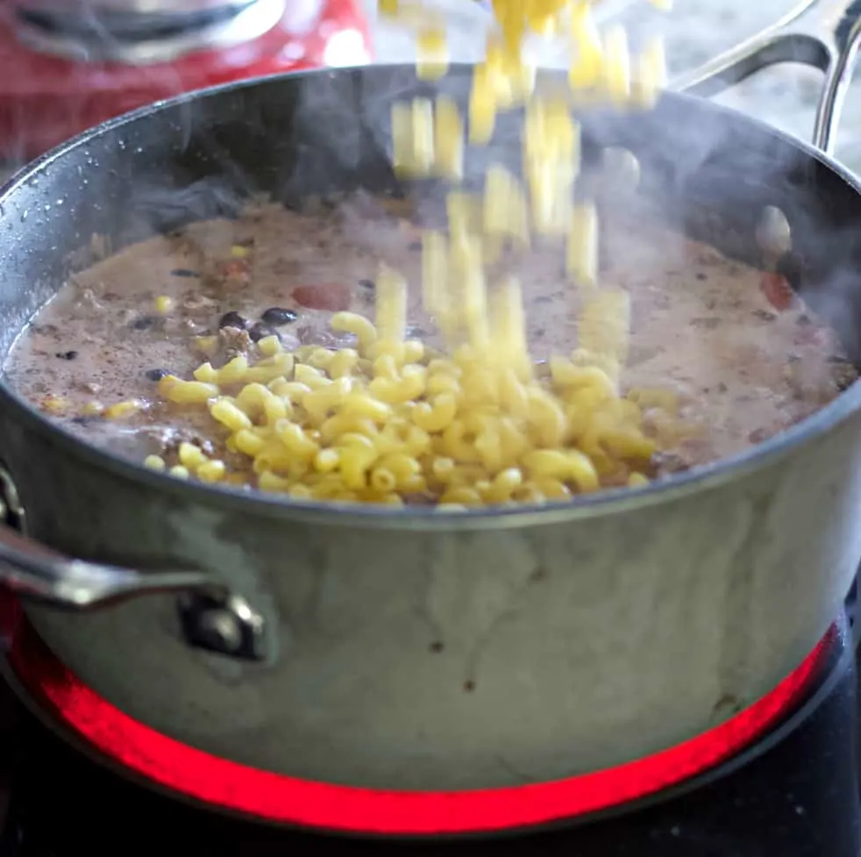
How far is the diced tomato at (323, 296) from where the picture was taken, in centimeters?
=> 66.3 cm
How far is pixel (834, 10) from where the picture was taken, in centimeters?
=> 63.1 cm
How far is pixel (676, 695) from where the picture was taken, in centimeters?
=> 50.1 cm
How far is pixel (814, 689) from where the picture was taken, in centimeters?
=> 56.0 cm
